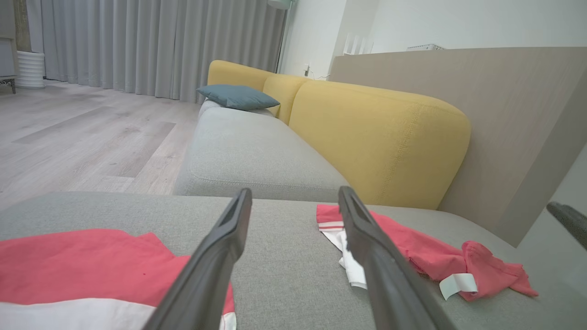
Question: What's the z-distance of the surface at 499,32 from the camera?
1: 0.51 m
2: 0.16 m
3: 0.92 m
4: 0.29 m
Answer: 3

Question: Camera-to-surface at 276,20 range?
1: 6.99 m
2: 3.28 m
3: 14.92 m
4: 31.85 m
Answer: 2

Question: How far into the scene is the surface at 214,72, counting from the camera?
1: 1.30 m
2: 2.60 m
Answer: 2

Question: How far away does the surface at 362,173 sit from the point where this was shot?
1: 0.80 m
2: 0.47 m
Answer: 1

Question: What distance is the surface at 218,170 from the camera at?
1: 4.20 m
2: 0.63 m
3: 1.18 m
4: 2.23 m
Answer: 2

